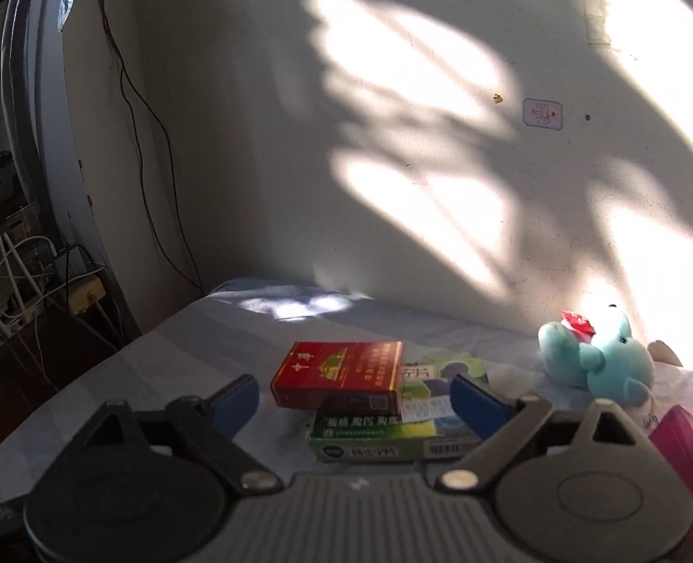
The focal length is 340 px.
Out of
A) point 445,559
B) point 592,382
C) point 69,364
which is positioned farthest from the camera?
point 69,364

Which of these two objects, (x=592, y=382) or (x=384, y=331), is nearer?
(x=592, y=382)

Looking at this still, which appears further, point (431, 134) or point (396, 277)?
point (396, 277)

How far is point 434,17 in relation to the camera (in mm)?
216

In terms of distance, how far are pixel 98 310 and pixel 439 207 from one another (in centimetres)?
51.2

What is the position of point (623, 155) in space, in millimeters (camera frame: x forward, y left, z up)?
(189, -218, 105)

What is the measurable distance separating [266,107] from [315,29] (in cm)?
10.9

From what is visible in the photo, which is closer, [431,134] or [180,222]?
[431,134]

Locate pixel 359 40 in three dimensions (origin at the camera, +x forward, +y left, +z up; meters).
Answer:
(0.259, -0.009, 0.225)

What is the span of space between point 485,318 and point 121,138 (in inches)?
23.50

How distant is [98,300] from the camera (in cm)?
45.9

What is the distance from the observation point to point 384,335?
1.088 ft

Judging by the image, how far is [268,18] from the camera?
284mm

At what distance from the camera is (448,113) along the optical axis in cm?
25.8

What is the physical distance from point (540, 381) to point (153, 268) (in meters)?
0.599

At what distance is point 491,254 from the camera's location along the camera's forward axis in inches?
11.76

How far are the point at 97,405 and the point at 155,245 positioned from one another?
339 mm

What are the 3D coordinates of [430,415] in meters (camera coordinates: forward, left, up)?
(0.198, -0.053, -0.084)

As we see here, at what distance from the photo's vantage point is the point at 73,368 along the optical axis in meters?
0.432

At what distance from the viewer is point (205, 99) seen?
385 millimetres

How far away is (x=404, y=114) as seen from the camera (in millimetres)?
279

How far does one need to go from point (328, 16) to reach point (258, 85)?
118 mm

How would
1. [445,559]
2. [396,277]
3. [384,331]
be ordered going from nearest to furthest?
[445,559] < [384,331] < [396,277]
